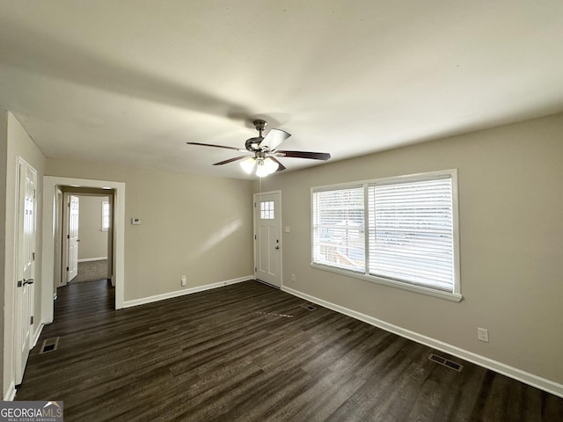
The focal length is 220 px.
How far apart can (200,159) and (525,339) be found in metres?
4.28

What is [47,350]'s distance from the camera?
2.58m

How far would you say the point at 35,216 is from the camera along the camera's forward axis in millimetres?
2725

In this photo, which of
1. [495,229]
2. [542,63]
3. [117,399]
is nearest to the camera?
[542,63]

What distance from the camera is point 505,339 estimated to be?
2.18m

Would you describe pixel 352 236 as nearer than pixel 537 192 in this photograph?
No

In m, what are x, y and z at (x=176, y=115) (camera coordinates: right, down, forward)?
(-0.92, -0.83, 1.94)

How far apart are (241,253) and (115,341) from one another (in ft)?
9.25

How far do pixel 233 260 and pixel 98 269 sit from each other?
459cm

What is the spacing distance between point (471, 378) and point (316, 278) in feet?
7.39

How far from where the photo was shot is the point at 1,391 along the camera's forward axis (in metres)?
1.66

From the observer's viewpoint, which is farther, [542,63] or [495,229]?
[495,229]

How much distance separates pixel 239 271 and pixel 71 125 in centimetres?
397

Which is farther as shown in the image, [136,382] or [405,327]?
[405,327]

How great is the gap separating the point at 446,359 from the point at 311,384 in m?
1.55

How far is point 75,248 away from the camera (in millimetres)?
5793

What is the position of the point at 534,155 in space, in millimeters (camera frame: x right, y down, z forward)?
(2339, -517, 2057)

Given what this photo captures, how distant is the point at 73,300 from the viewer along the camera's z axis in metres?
4.16

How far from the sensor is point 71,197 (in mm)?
5469

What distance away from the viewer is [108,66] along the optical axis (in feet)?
4.28

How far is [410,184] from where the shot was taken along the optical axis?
284cm

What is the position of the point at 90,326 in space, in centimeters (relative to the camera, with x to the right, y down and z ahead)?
(-272, 165, 316)

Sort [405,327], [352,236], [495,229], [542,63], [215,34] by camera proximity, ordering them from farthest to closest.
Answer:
[352,236] > [405,327] > [495,229] > [542,63] > [215,34]
